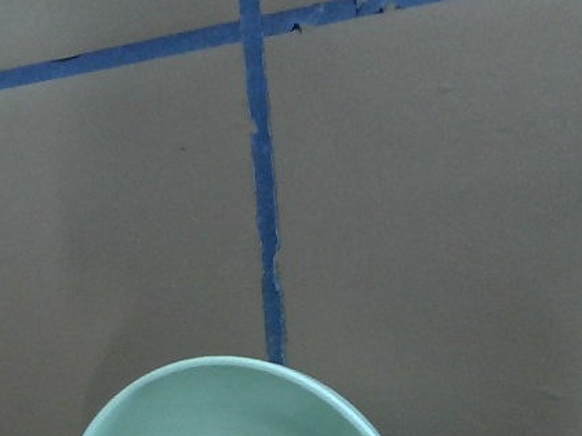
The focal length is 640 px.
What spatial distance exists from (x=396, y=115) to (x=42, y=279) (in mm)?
186

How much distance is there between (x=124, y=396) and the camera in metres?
0.233

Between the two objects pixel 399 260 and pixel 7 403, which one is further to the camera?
pixel 7 403

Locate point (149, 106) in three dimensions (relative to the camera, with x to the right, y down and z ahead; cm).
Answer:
(-6.7, -5.3, 30.1)

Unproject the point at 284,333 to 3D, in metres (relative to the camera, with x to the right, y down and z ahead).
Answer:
(-0.003, 0.050, 0.277)

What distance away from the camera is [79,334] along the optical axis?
30.3 cm

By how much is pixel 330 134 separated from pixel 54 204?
141 millimetres

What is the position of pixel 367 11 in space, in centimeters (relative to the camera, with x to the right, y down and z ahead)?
(3.3, -8.9, 27.6)

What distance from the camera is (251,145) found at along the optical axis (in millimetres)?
286

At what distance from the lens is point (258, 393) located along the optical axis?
25.0 centimetres

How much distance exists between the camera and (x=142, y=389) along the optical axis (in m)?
0.234

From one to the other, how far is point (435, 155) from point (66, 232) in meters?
0.177

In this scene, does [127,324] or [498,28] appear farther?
[127,324]

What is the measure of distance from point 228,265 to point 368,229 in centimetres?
6.5

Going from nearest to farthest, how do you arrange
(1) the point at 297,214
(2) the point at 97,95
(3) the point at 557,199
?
1. (3) the point at 557,199
2. (1) the point at 297,214
3. (2) the point at 97,95

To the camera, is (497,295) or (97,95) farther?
(97,95)

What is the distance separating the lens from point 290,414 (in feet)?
0.840

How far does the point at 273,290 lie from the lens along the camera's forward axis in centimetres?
27.9

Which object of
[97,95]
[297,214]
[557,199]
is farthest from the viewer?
[97,95]

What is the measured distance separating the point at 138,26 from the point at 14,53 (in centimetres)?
7.1

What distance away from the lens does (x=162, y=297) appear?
0.293m

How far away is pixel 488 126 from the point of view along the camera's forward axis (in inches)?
10.24

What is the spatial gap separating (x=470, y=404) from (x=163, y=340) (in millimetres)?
136
